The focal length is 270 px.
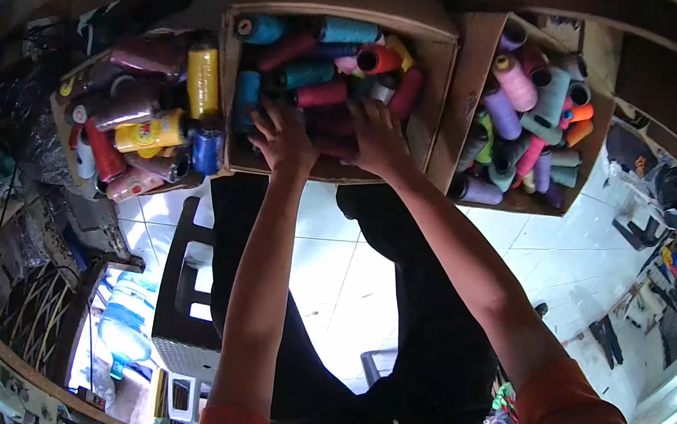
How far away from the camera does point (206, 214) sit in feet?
2.35

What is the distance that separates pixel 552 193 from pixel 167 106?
83.2cm

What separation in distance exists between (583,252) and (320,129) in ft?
8.19

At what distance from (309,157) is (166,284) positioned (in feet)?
1.57

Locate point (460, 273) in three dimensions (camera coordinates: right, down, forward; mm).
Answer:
(141, 71, 282)

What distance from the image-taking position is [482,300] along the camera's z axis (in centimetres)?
24.5

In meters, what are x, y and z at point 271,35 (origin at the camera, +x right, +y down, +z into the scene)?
(-0.111, -0.288, 0.359)

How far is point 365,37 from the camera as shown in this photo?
374mm

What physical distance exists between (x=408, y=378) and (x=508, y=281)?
260 mm

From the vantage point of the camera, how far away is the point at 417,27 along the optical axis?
32.2 cm

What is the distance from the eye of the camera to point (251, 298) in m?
0.26

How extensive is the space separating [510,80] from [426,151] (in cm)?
20.2

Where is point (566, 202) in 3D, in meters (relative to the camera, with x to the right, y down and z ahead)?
(0.604, -0.029, 0.521)

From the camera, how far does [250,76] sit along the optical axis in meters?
0.42

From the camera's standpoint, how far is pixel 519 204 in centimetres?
51.9

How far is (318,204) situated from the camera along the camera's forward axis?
87.7 cm

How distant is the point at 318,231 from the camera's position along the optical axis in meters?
0.93
